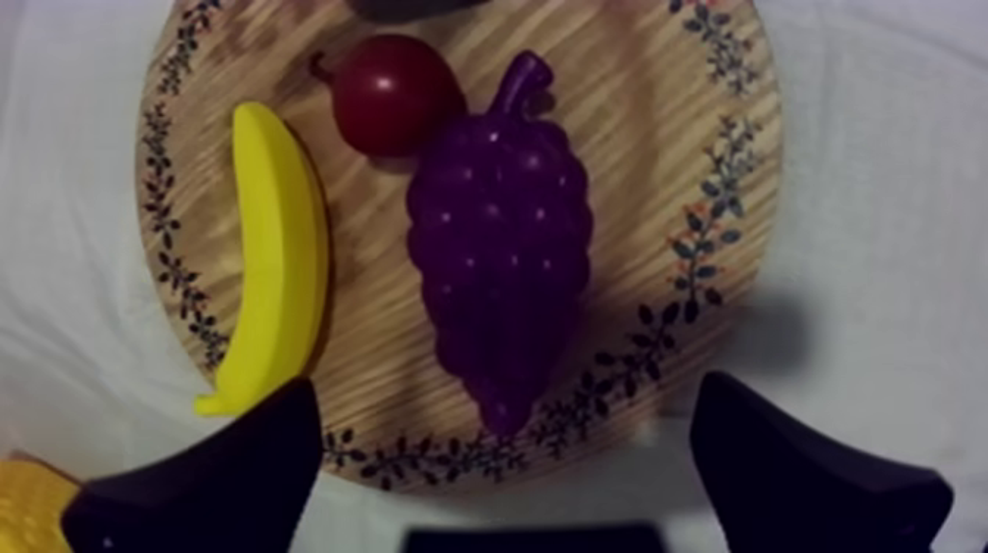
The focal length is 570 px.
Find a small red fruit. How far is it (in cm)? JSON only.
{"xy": [399, 99], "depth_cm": 19.9}
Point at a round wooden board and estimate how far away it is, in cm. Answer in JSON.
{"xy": [666, 93], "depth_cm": 20.9}
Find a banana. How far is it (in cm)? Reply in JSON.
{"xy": [280, 194], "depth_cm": 22.4}
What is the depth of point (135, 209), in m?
0.295
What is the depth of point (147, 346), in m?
0.302
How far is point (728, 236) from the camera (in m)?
0.205
